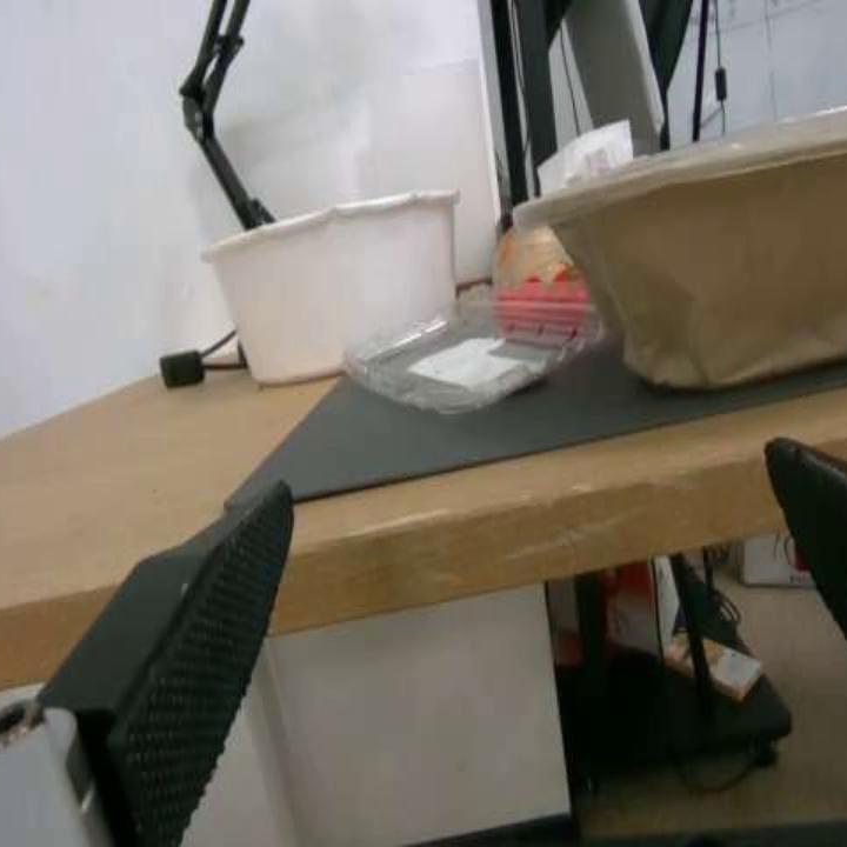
Between the beige bowl at <785, 247> and the white bowl at <337, 288>, the distance is 12.8 inches.
The maximum extent of the white bowl at <337, 288> is roughly 7.5 inches.
Between the white bowl at <337, 288> and the beige bowl at <785, 247>, the greater distance from the camera belongs to the white bowl.
